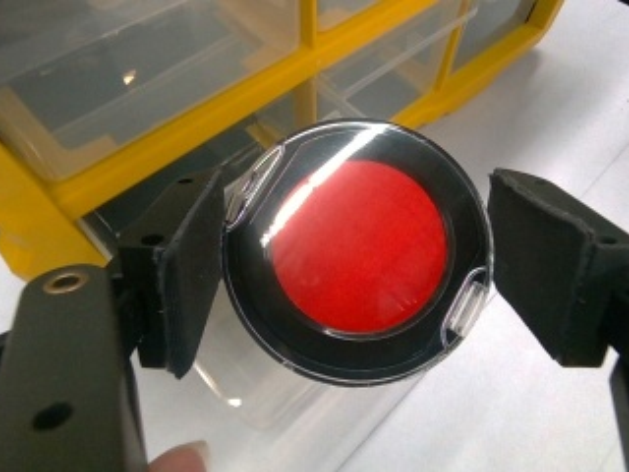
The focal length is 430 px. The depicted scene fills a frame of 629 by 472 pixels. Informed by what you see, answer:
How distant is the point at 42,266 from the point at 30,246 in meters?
0.010

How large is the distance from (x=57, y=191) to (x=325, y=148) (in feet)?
0.344

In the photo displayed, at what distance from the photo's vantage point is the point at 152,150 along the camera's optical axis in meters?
0.159

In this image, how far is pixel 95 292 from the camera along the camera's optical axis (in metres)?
0.069

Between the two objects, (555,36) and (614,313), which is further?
(555,36)

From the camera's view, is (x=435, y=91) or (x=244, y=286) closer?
(x=244, y=286)

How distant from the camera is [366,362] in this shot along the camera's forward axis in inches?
3.34

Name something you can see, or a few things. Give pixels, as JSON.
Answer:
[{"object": "clear drawer", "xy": [250, 400]}]

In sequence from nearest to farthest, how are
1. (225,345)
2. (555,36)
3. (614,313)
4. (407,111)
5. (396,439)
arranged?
1. (614,313)
2. (396,439)
3. (225,345)
4. (407,111)
5. (555,36)

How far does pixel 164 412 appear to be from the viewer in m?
0.226

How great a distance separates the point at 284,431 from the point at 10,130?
178 millimetres

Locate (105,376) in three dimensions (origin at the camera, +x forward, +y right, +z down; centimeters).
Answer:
(5.3, -2.6, 1.7)

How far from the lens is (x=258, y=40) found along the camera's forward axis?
167mm

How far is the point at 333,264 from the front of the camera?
89mm

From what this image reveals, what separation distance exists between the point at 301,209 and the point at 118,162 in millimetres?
96

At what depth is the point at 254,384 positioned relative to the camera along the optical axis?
9.15 inches

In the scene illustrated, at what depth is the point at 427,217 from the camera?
3.56 inches

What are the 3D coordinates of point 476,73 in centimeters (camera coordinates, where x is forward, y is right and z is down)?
(31.7, 12.3, -12.2)
